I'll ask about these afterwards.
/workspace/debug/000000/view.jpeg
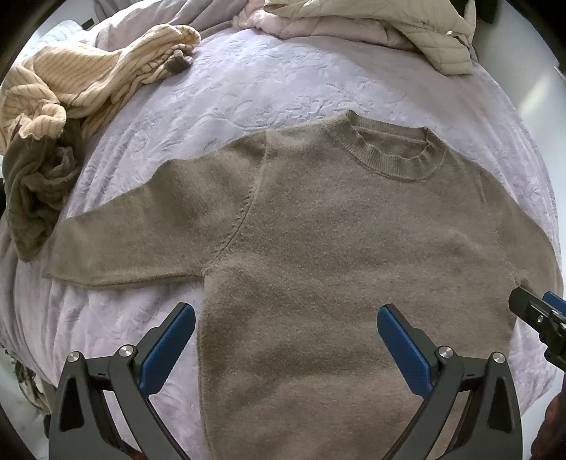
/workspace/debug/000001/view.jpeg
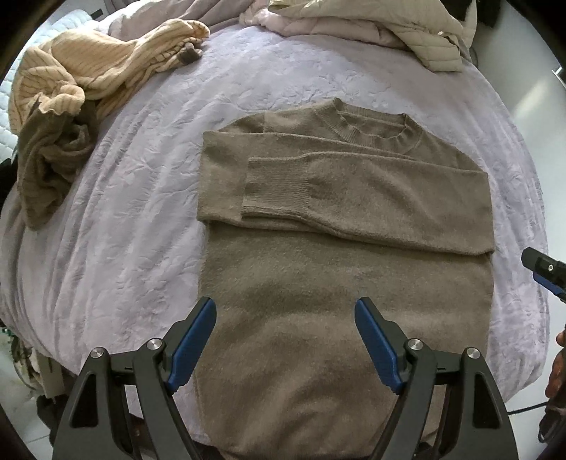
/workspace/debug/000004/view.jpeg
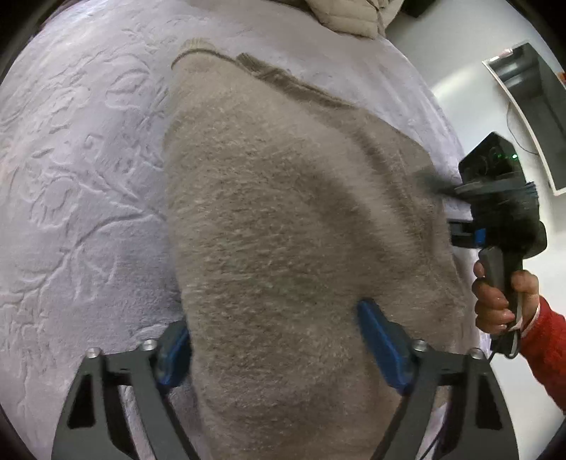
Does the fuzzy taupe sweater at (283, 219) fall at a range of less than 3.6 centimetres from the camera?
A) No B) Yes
A
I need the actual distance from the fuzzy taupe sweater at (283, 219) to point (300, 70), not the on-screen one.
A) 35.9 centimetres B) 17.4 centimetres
B
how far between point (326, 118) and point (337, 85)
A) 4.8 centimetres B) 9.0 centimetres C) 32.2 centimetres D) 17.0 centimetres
B
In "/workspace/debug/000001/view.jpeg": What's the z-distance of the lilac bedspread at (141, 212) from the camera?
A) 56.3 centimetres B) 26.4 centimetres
B
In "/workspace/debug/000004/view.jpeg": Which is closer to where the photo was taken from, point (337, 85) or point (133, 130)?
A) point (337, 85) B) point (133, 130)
B
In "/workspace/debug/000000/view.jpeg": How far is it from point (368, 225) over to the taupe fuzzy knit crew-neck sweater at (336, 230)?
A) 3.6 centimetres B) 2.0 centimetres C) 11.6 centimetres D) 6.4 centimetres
A
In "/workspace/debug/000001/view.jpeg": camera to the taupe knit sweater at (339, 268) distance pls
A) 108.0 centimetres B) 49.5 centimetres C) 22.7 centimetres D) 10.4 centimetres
C
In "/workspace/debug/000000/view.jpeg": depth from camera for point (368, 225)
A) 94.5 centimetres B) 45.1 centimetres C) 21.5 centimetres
C
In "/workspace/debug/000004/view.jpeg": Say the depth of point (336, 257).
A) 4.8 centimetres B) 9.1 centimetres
B
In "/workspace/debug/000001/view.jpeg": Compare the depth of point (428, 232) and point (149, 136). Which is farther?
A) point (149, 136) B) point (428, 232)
A
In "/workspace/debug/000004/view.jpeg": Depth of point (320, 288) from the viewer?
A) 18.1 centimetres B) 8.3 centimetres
B
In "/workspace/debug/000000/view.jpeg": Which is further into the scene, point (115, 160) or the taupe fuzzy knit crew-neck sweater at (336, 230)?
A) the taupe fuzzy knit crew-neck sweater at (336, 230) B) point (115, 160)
B
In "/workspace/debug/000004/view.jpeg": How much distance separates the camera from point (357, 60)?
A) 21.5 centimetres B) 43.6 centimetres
A
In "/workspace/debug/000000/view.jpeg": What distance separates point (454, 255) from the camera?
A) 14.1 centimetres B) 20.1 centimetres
B
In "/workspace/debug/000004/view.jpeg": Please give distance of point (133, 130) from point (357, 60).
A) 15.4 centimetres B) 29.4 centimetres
B
